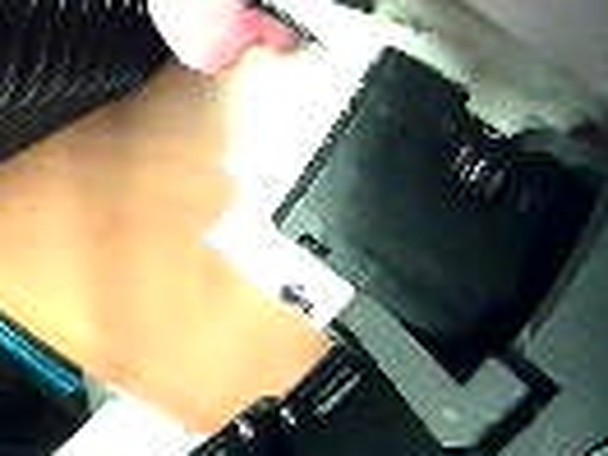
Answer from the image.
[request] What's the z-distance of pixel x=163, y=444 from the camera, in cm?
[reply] About 25.1 cm from the camera.
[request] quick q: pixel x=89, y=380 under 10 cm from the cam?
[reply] no
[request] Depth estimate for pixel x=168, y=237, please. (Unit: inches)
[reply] About 6.1 in from the camera.
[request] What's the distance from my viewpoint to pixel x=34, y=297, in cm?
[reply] It's 21.1 cm away.
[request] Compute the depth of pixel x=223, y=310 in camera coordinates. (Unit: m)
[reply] It's 0.165 m away.
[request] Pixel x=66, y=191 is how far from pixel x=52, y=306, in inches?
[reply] I'd say 4.1 in.
